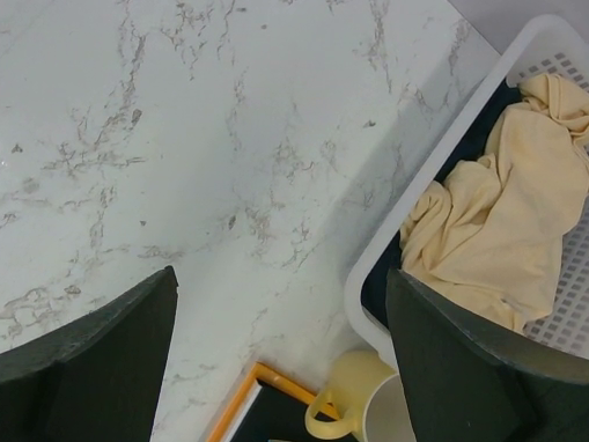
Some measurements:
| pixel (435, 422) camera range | 103 millimeters |
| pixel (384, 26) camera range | 479 millimeters |
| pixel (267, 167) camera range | 440 millimeters |
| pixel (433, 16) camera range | 498 millimeters |
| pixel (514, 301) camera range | 438 millimeters |
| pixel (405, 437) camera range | 393 millimeters |
